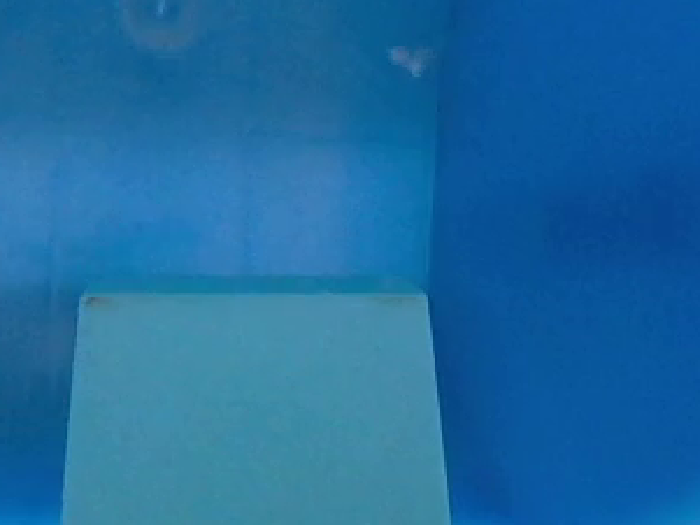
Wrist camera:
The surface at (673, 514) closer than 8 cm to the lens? no
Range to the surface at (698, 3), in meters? 0.124 m
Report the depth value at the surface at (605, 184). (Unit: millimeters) 143 mm
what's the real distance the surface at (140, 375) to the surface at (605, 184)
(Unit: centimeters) 9.1 cm
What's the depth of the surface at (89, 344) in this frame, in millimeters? 74 mm
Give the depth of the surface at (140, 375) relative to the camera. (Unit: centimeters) 7.3 cm
